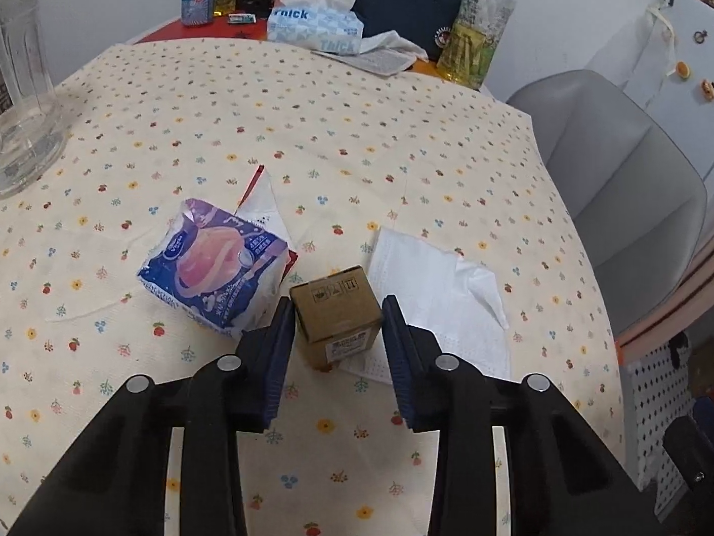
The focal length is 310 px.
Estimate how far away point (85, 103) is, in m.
0.249
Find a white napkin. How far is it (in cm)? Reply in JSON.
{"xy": [447, 294], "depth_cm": 16.7}
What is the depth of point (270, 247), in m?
0.146
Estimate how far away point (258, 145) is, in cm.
23.8
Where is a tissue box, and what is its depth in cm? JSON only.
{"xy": [317, 29], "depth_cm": 37.2}
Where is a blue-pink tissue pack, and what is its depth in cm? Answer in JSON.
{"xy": [216, 266], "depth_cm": 13.6}
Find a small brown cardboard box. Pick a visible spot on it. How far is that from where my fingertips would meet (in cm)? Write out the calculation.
Where the fingertips would meet: pixel (335, 307), depth: about 13.1 cm
Small brown cardboard box: pixel (337, 308), depth: about 11.7 cm
Ahead = object depth - fingertip depth = 11.7 - 13.1 = -1.4 cm
Right of the fingertips: about 0.1 cm
Down from the fingertips: about -0.3 cm
Distance = sqrt(ahead^2 + right^2 + down^2) = sqrt((-1.4)^2 + 0.1^2 + (-0.3)^2) = 1.4 cm
